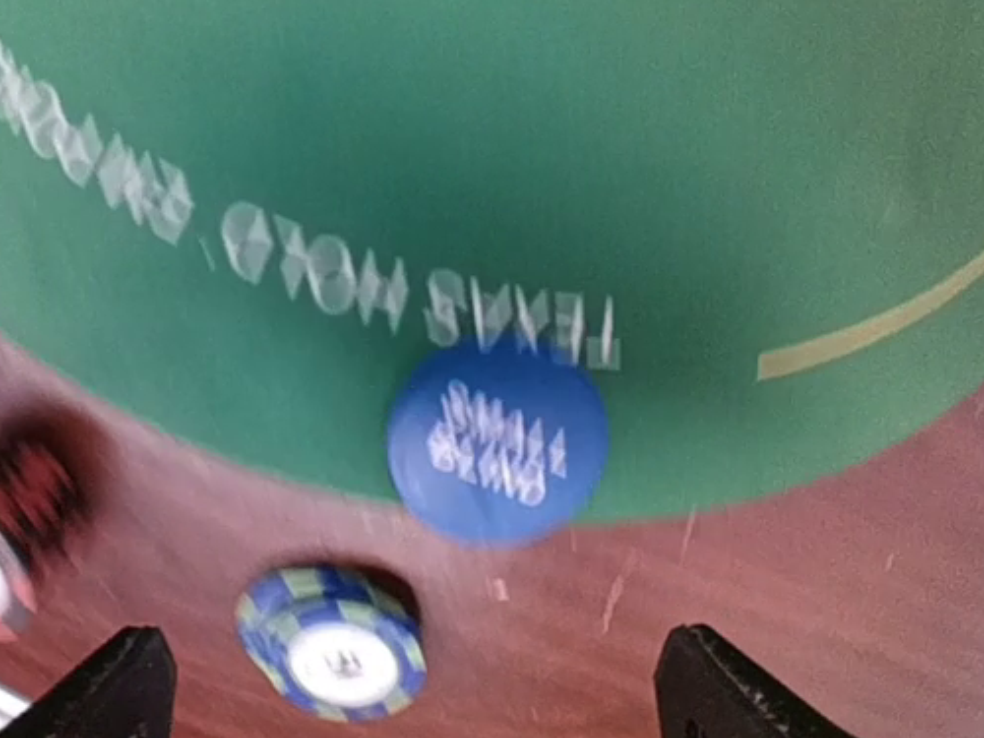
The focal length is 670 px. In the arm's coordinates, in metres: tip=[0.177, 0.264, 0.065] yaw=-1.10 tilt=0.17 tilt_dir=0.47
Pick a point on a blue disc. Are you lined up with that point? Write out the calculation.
Blue disc: pixel (498, 443)
Going straight down, the gripper lands at: (415, 510)
Gap right in the image ≈ 0.018 m
Gap up in the image ≈ 0.016 m
Image right, in the arm's axes = (cos(yaw), sin(yaw)) = (cos(-1.10), sin(-1.10)) = (0.454, -0.891)
Image up, in the arm's axes = (-sin(yaw), cos(yaw)) = (0.891, 0.454)
Move = gap right × image right + gap up × image up = 0.018 × (0.454, -0.891) + 0.016 × (0.891, 0.454) = (0.022, -0.009) m
Target = tip + move = (0.177, 0.264) + (0.022, -0.009) = (0.199, 0.255) m
Length of the move = √(0.022² + (-0.009)²) = 0.024 m
Lined up (within 0.02 m)? 0.024 ≥ 0.02, so no
